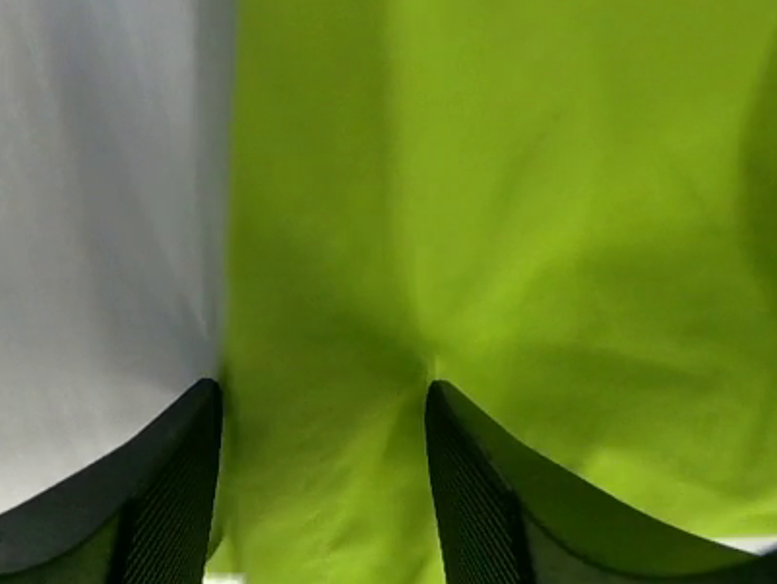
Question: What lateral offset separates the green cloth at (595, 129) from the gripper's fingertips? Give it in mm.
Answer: 50 right

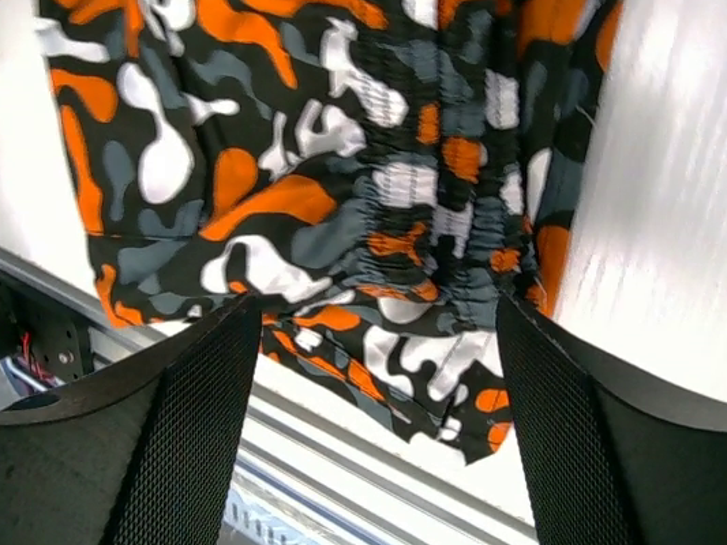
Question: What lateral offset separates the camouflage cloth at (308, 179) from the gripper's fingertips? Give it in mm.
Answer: 25 left

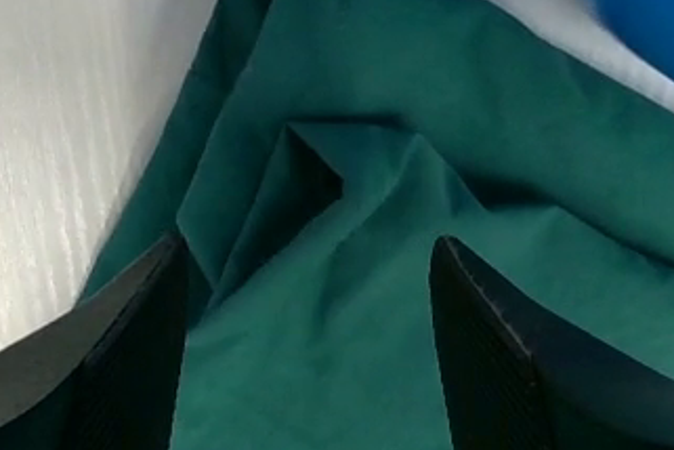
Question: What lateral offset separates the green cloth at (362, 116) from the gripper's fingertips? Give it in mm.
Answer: 13 right

